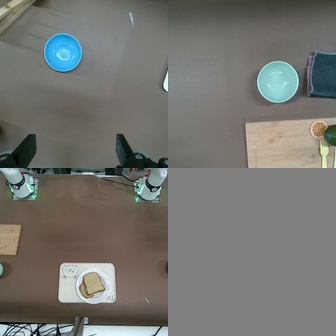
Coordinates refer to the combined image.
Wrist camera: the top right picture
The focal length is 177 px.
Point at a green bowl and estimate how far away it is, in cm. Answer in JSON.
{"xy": [277, 81], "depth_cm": 55.2}
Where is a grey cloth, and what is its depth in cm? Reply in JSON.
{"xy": [327, 74], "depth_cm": 53.9}
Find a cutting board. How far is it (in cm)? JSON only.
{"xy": [290, 155], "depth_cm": 57.0}
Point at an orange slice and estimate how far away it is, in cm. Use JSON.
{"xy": [318, 129], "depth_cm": 55.4}
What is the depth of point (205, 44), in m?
0.560
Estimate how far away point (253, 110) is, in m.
0.574
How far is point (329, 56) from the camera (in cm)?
53.8
